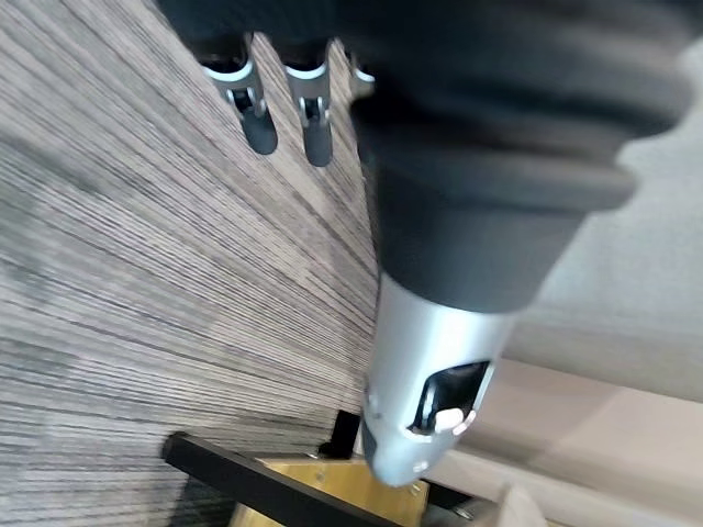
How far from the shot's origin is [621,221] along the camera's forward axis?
48.3cm

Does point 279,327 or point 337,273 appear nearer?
point 279,327

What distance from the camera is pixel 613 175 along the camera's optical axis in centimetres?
6.1

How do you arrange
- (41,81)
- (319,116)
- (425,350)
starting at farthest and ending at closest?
(41,81) → (319,116) → (425,350)

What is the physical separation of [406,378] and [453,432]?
0.024 metres

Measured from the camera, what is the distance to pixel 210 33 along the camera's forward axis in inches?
3.39

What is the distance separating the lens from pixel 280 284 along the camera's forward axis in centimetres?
51.7

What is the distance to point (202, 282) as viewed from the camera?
1.331 feet

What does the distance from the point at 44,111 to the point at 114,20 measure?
0.379 feet

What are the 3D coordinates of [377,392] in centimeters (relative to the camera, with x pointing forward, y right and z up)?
(9.9, 0.5, -3.2)

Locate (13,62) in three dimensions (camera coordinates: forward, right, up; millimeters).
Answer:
(258, -266, 171)

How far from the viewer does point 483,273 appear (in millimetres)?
71

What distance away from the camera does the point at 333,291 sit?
0.636 meters

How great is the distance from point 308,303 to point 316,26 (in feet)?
1.698

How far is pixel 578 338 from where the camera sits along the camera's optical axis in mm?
610

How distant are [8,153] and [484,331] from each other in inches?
14.37

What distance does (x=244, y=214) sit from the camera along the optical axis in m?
0.454

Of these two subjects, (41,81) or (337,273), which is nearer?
(41,81)

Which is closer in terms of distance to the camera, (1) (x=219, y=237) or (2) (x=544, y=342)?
(1) (x=219, y=237)

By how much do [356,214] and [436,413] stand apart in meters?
0.626

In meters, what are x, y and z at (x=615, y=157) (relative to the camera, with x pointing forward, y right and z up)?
(0.061, 0.046, 0.022)

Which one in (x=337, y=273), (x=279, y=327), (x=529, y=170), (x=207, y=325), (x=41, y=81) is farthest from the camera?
(x=337, y=273)

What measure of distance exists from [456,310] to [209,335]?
40.1 cm
